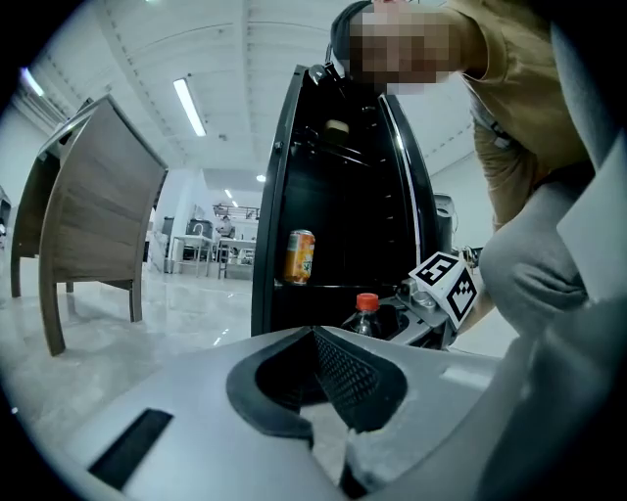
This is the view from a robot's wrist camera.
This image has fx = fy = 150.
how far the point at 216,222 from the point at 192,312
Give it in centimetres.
approx. 384.9 centimetres
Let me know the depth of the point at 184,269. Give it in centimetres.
approx. 281.1 centimetres
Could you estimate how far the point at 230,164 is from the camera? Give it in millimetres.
approx. 3447 millimetres
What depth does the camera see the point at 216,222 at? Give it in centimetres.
approx. 375.9 centimetres
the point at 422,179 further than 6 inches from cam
yes
